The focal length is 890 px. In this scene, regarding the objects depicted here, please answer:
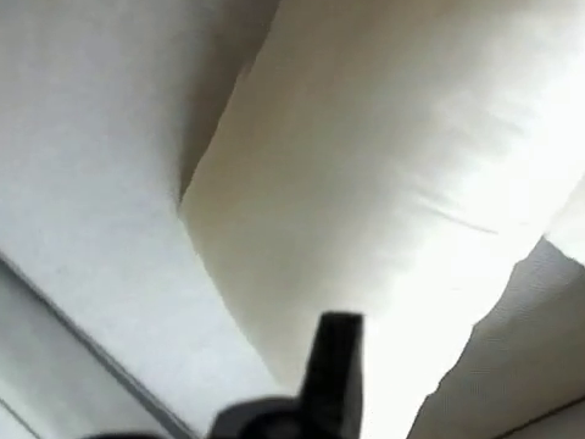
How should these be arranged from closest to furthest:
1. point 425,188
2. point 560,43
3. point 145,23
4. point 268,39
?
point 560,43
point 425,188
point 268,39
point 145,23

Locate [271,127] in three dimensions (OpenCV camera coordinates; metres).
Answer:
(-0.012, -0.059, 0.584)

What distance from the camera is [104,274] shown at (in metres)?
0.807

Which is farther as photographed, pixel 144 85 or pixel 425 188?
pixel 144 85

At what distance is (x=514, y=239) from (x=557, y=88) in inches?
4.05

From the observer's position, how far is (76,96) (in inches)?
28.85

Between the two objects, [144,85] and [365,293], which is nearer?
[365,293]

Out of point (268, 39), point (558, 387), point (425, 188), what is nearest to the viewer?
point (425, 188)

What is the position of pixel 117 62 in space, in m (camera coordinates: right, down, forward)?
(-0.131, -0.120, 0.720)

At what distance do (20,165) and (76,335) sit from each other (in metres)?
0.183

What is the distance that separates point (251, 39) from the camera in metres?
0.708

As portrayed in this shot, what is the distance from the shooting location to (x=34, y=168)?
765mm

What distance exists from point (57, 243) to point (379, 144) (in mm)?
379

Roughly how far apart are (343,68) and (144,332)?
393mm

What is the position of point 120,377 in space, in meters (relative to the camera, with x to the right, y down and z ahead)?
(-0.162, 0.152, 0.879)

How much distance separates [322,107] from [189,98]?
0.696ft

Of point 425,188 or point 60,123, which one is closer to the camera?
point 425,188

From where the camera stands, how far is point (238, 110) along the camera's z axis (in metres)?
0.630

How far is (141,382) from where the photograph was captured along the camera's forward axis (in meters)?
0.859

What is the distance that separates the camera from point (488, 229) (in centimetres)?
51.7

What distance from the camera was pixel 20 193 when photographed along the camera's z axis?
0.778 m

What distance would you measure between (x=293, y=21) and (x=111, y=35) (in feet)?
0.637

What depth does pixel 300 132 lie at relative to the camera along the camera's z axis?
1.830 feet
